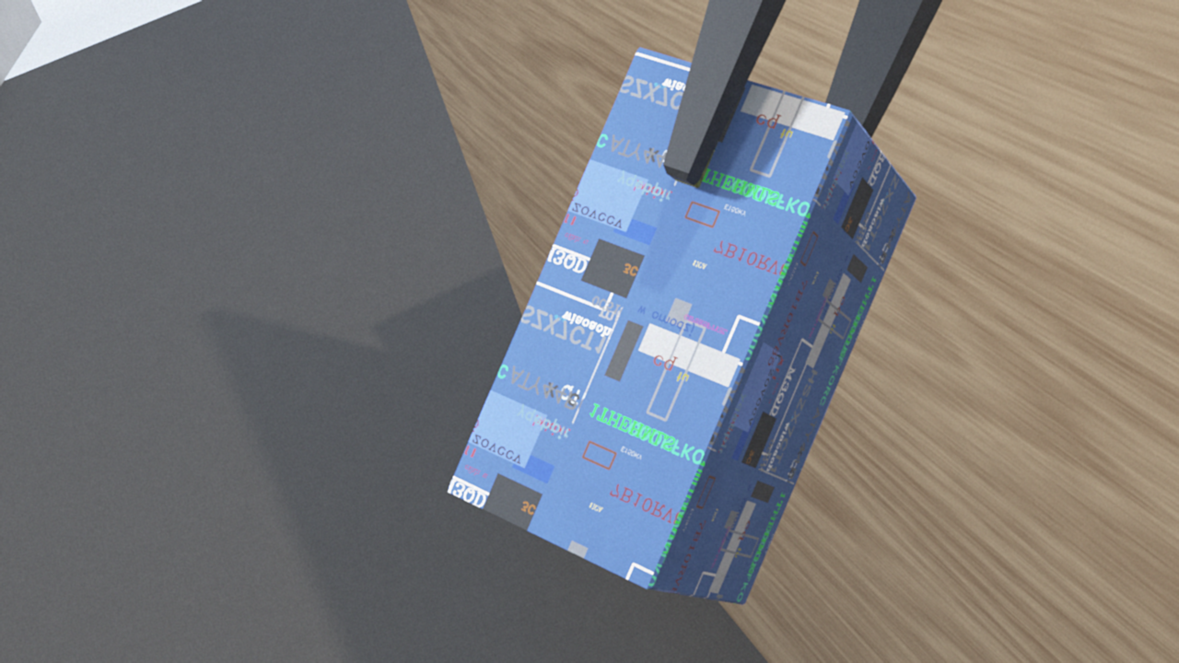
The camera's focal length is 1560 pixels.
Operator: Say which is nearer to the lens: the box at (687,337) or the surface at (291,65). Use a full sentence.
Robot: When the box at (687,337) and the surface at (291,65) are compared by distance to the camera, the closer is the box at (687,337).
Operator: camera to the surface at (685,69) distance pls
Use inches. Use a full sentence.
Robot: Looking through the camera, the surface at (685,69) is about 15.5 inches away.
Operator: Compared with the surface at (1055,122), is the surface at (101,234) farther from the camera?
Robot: Yes
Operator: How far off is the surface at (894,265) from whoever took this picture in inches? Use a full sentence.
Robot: The surface at (894,265) lies at roughly 37.2 inches from the camera.
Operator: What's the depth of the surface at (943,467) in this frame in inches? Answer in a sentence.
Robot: The distance between the camera and the surface at (943,467) comes out to 40.0 inches.
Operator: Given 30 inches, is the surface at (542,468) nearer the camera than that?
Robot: Yes
